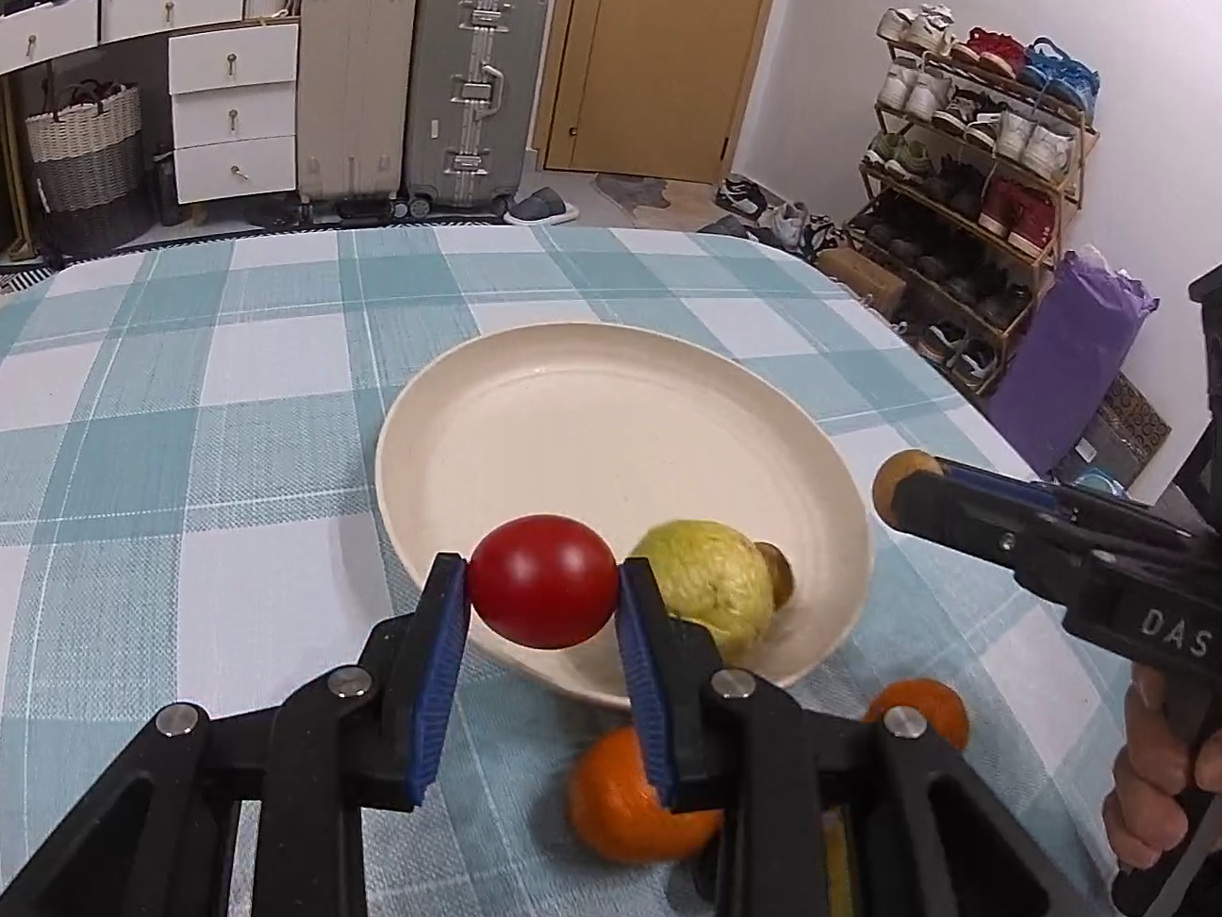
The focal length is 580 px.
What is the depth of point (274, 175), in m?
1.63
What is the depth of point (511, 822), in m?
0.15
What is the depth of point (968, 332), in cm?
145.2
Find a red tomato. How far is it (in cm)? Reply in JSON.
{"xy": [544, 581], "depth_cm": 11.5}
